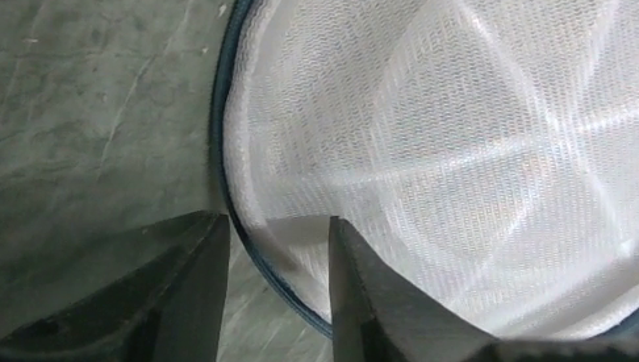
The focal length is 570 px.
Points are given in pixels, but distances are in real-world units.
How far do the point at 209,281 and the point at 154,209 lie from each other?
33mm

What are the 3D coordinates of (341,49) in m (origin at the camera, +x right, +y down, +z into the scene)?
(0.005, -0.031, 0.133)

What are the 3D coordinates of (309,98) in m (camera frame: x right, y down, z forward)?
(-0.002, -0.020, 0.136)

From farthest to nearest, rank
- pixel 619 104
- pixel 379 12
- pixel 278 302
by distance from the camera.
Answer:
pixel 278 302, pixel 619 104, pixel 379 12

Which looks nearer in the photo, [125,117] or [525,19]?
[125,117]

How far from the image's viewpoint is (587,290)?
180 mm

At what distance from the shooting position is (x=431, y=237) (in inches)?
6.10

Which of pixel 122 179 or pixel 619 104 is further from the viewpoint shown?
pixel 619 104

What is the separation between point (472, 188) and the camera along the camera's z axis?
15.1cm

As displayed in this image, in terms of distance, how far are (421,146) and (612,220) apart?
0.070 m

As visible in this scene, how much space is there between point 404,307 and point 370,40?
0.227 feet

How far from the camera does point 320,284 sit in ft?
0.517

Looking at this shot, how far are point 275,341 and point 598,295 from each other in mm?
116

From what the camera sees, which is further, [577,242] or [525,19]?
[577,242]

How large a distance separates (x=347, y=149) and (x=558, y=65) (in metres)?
0.058

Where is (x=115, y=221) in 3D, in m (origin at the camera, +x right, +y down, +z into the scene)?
(-0.045, 0.009, 0.125)

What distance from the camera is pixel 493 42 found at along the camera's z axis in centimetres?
13.8

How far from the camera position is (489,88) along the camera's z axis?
14.1 centimetres

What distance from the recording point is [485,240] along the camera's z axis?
0.521 feet

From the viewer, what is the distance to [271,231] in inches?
5.78

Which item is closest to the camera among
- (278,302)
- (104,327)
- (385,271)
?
(104,327)

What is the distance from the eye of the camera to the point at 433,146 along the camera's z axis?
14.3 cm

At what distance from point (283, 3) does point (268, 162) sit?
0.038 metres
